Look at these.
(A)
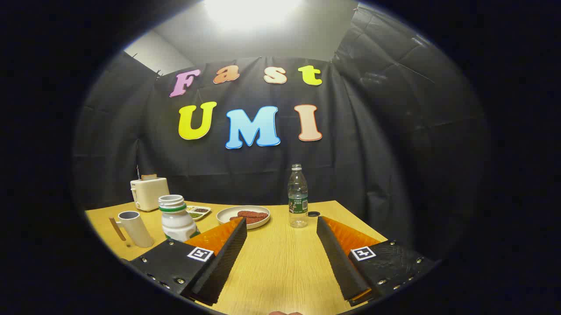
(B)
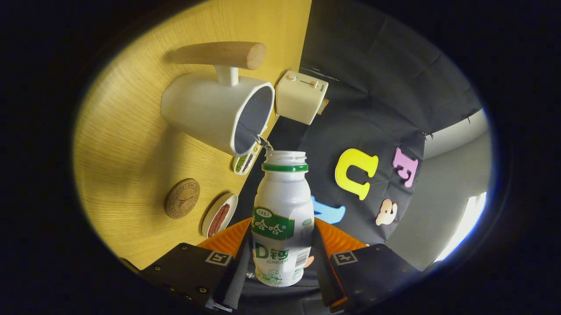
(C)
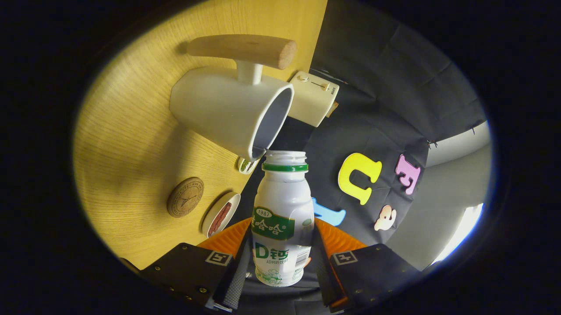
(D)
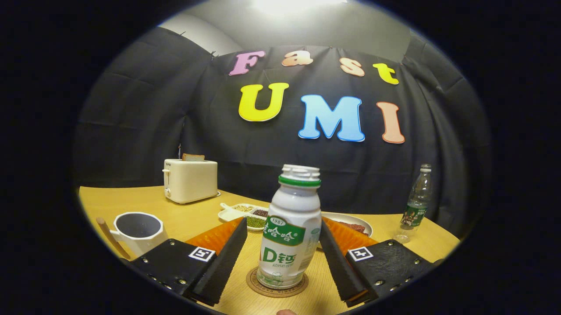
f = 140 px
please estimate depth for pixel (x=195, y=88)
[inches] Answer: approximately 33.9 inches
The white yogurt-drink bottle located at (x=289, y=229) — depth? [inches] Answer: approximately 4.0 inches
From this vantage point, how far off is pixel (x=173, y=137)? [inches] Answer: approximately 30.8 inches
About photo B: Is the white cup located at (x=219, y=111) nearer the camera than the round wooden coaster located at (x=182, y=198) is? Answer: yes
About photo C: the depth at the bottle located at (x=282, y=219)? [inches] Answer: approximately 3.9 inches
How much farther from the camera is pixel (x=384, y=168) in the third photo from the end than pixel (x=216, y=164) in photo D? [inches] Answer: 9.8 inches
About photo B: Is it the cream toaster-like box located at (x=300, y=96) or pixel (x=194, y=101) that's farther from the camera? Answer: the cream toaster-like box located at (x=300, y=96)
